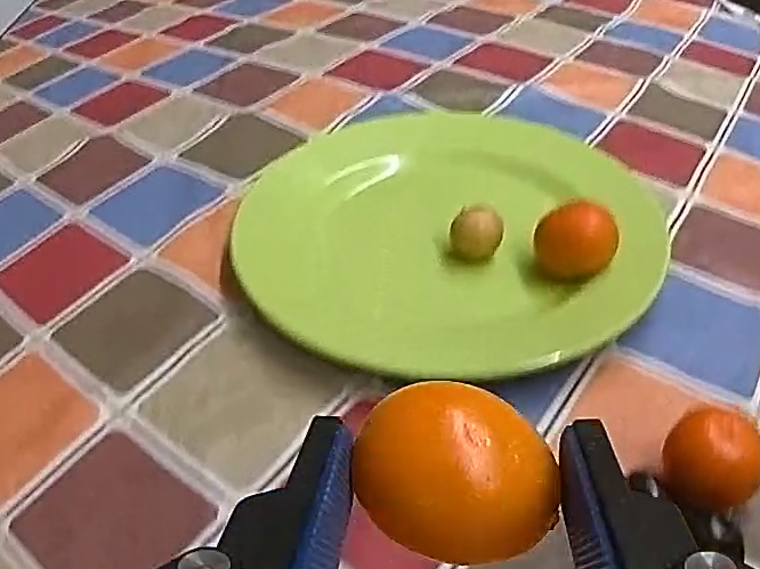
Input: open gripper how much for the orange at (x=453, y=474)? I need it in inches. Reply in plain English.
Output: Close to 1.4 inches.
Input: Which is further into the scene, the orange at (x=453, y=474) or the green plate at (x=339, y=243)? Reply in plain English.
Output: Looks like the green plate.
